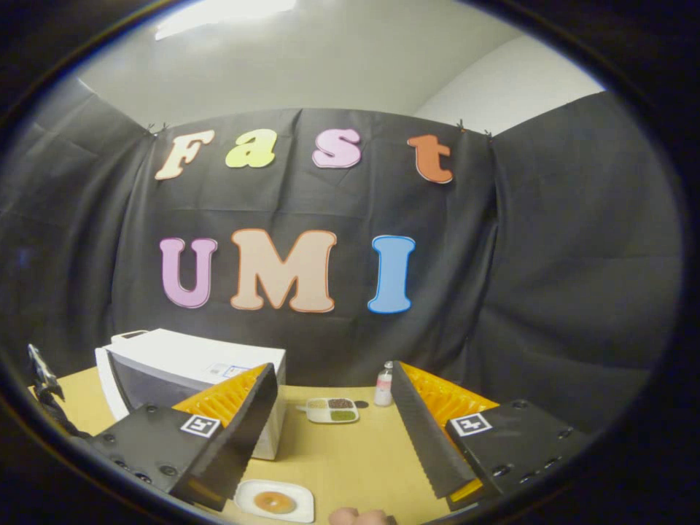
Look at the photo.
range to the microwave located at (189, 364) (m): 0.369
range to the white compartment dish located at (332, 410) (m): 0.605
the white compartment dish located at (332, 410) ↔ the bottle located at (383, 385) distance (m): 0.191
